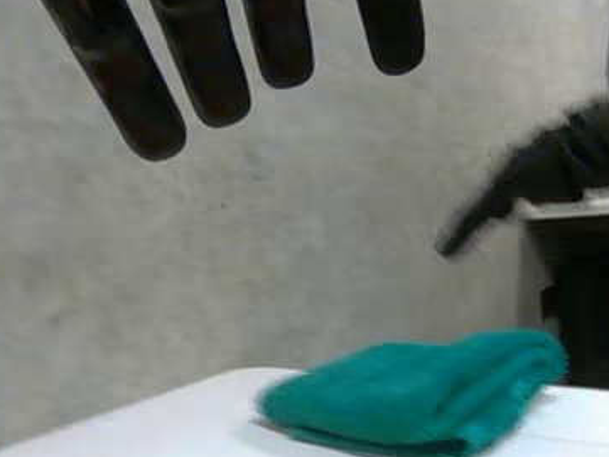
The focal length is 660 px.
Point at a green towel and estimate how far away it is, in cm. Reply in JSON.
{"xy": [419, 402], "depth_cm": 44.9}
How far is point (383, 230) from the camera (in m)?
1.140
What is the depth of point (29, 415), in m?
0.627
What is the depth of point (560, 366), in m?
0.553
